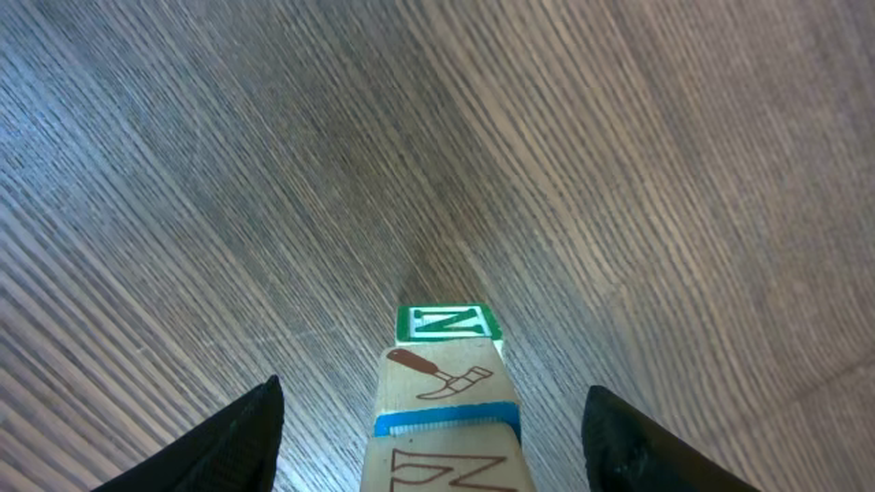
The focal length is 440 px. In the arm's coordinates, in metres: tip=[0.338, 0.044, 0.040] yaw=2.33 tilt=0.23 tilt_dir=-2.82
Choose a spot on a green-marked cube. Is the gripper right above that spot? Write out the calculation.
Green-marked cube: at (429, 323)
Where the gripper would land: (431, 408)
Error right in the image ≈ 0.003 m
Error up in the image ≈ 0.004 m
Image right, in the arm's axes = (cos(yaw), sin(yaw)) = (cos(2.33), sin(2.33)) = (-0.688, 0.725)
Image up, in the arm's axes = (-sin(yaw), cos(yaw)) = (-0.725, -0.688)
Move = error right × image right + error up × image up = 0.003 × (-0.688, 0.725) + 0.004 × (-0.725, -0.688) = (-0.005, -0.001) m
Target = tip + move = (0.338, 0.044) + (-0.005, -0.001) = (0.333, 0.043) m
Distance to move = √((-0.005)² + (-0.001)²) = 0.005 m
Lined up (within 0.02 m)? 0.005 < 0.02, so yes
